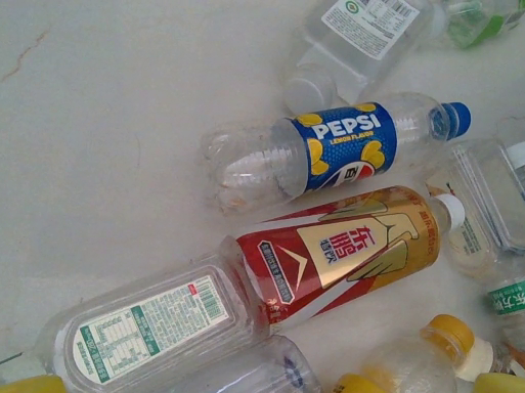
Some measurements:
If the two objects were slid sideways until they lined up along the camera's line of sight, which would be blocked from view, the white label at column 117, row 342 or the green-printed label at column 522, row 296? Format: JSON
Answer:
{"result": "the green-printed label"}
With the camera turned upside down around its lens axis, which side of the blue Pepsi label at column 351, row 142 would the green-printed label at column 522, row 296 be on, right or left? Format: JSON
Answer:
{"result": "left"}
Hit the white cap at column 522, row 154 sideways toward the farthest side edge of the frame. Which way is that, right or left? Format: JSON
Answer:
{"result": "left"}
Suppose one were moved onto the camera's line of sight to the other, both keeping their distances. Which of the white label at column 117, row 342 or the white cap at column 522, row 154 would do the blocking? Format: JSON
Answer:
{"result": "the white label"}
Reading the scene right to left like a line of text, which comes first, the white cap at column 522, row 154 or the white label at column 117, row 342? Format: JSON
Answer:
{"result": "the white cap"}
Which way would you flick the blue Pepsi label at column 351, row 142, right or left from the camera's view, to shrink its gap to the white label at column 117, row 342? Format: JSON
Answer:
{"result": "left"}
